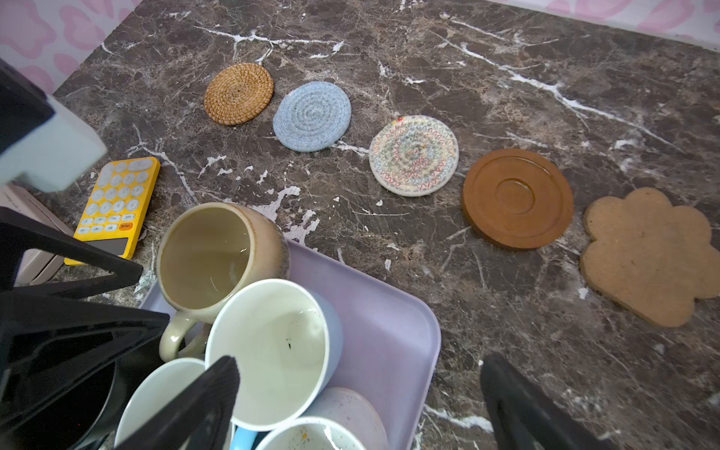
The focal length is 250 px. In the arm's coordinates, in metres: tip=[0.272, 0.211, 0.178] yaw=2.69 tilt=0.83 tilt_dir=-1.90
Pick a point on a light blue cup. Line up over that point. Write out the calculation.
Light blue cup: at (298, 322)
Where the gripper would land: (377, 340)
Offset right in the image ≈ -0.081 m
Offset up in the image ≈ 0.016 m
Image right, in the arm's axes = (cos(yaw), sin(yaw)) = (cos(2.69), sin(2.69)) = (-0.900, 0.436)
Image up, in the arm's axes = (-sin(yaw), cos(yaw)) = (-0.436, -0.900)
Move = offset right * image right + offset up * image up = -0.081 * (-0.900, 0.436) + 0.016 * (-0.436, -0.900) = (0.066, -0.050) m
New position = tip + move = (0.272, 0.211) + (0.066, -0.050) = (0.338, 0.161) m
Length of the move = sqrt(0.066^2 + (-0.050)^2) = 0.083 m
Already lined up (within 0.02 m)? 0.083 >= 0.02, so no
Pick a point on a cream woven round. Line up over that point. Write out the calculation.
Cream woven round: at (413, 149)
Where the gripper would land: (377, 340)
Offset right in the image ≈ 0.050 m
Offset up in the image ≈ 0.201 m
Image right, in the arm's axes = (cos(yaw), sin(yaw)) = (cos(2.69), sin(2.69)) = (-0.900, 0.436)
Image up, in the arm's axes = (-sin(yaw), cos(yaw)) = (-0.436, -0.900)
Move = offset right * image right + offset up * image up = 0.050 * (-0.900, 0.436) + 0.201 * (-0.436, -0.900) = (-0.133, -0.159) m
New position = tip + move = (0.272, 0.211) + (-0.133, -0.159) = (0.139, 0.052) m
Length of the move = sqrt((-0.133)^2 + (-0.159)^2) = 0.207 m
Already lined up (within 0.02 m)? 0.207 >= 0.02, so no
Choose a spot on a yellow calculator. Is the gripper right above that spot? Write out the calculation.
Yellow calculator: at (113, 214)
Where the gripper would land: (377, 340)
Offset right in the image ≈ -0.329 m
Offset up in the image ≈ 0.138 m
Image right, in the arm's axes = (cos(yaw), sin(yaw)) = (cos(2.69), sin(2.69)) = (-0.900, 0.436)
Image up, in the arm's axes = (-sin(yaw), cos(yaw)) = (-0.436, -0.900)
Move = offset right * image right + offset up * image up = -0.329 * (-0.900, 0.436) + 0.138 * (-0.436, -0.900) = (0.236, -0.268) m
New position = tip + move = (0.272, 0.211) + (0.236, -0.268) = (0.508, -0.057) m
Length of the move = sqrt(0.236^2 + (-0.268)^2) = 0.357 m
Lined up (within 0.02 m)? 0.357 >= 0.02, so no
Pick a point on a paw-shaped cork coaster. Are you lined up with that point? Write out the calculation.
Paw-shaped cork coaster: at (651, 260)
Where the gripper would land: (377, 340)
Offset right in the image ≈ 0.262 m
Offset up in the image ≈ 0.066 m
Image right, in the arm's axes = (cos(yaw), sin(yaw)) = (cos(2.69), sin(2.69)) = (-0.900, 0.436)
Image up, in the arm's axes = (-sin(yaw), cos(yaw)) = (-0.436, -0.900)
Move = offset right * image right + offset up * image up = 0.262 * (-0.900, 0.436) + 0.066 * (-0.436, -0.900) = (-0.265, 0.055) m
New position = tip + move = (0.272, 0.211) + (-0.265, 0.055) = (0.007, 0.266) m
Length of the move = sqrt((-0.265)^2 + 0.055^2) = 0.271 m
Lined up (within 0.02 m)? 0.271 >= 0.02, so no
